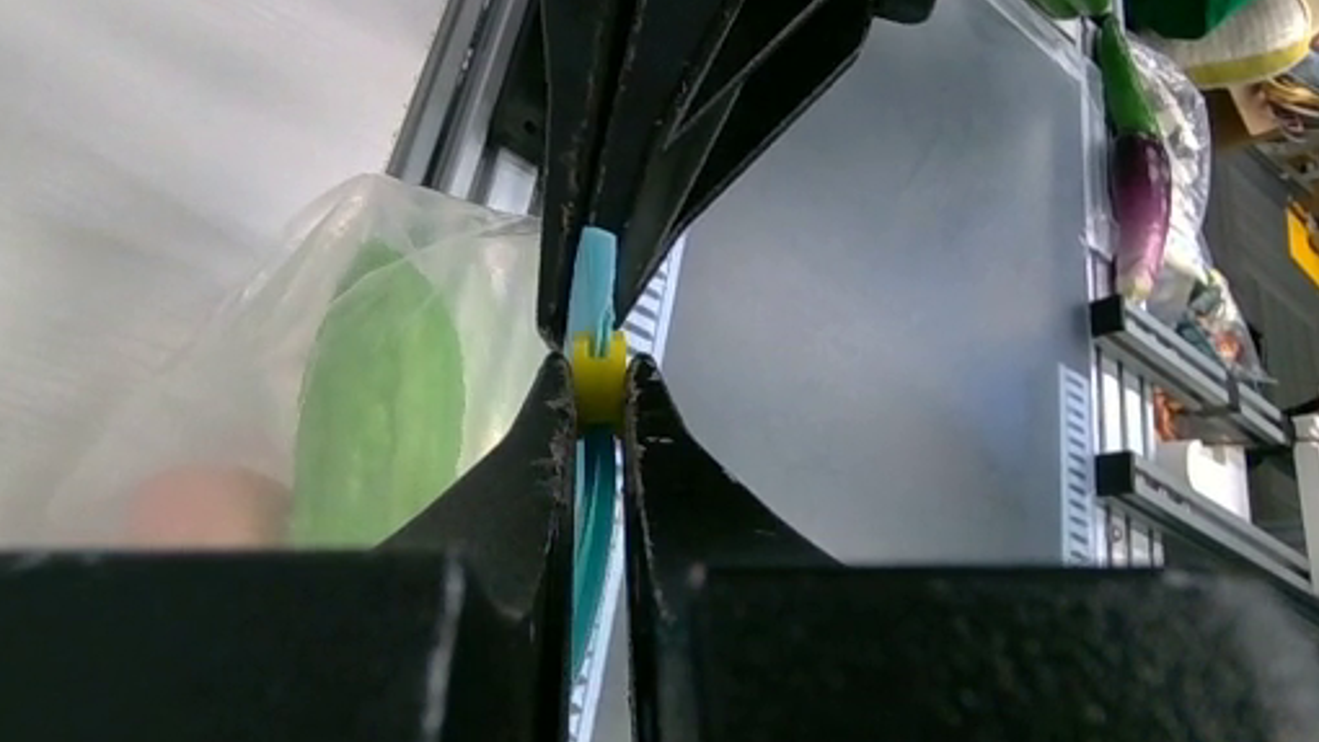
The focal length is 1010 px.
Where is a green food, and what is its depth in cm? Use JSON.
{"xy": [384, 391], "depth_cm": 40.3}
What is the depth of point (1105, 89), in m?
0.896
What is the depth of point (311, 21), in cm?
43.1
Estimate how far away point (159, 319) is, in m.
0.358
